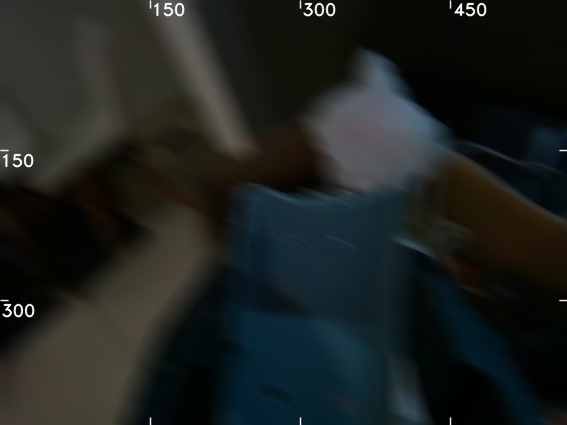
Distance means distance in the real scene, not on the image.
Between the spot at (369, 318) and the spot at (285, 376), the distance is 28 mm.
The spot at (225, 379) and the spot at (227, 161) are 406 mm apart.
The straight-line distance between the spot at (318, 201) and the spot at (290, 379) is 48 mm.
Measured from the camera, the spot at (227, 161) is 476 mm away.
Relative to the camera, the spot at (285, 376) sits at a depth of 96 mm.
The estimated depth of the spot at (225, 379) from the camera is 88 mm.
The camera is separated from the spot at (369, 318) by 98 mm.
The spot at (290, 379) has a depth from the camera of 95 mm.
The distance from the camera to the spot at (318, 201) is 97 mm.
